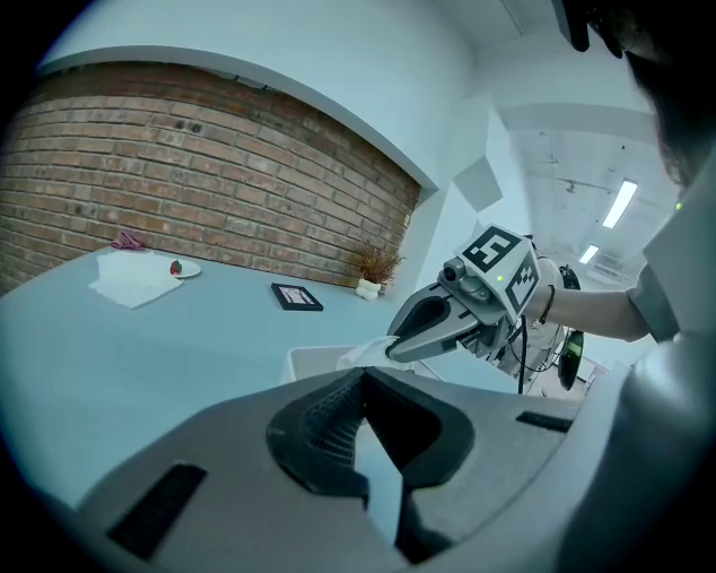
**Question:** what depth is point <289, 184> at
Measure in inches. Reply in plain English.
**Answer:** From the lens, point <289, 184> is about 22.3 inches away.

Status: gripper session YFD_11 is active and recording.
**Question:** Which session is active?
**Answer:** Session YFD_11

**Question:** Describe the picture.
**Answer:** A wide fisheye view shows two grippers over a pale blue table, with a white container, a framed item, a dried plant and a plate with a red item set near a brick wall.

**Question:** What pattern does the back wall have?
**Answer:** Brick

**Question:** Is point <335, 323> less than 30 inches from the camera? Answer yes or no.
**Answer:** Yes

**Question:** For the log: distance between the point @ <310, 361> and point <453, 222>? Measure in inches. Reply in plain English.
**Answer:** As the crow flies, the point @ <310, 361> to point <453, 222> is 39.1 inches.

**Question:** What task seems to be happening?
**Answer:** Someone is using a hand-held gripper to handle a thin white item at a white container.

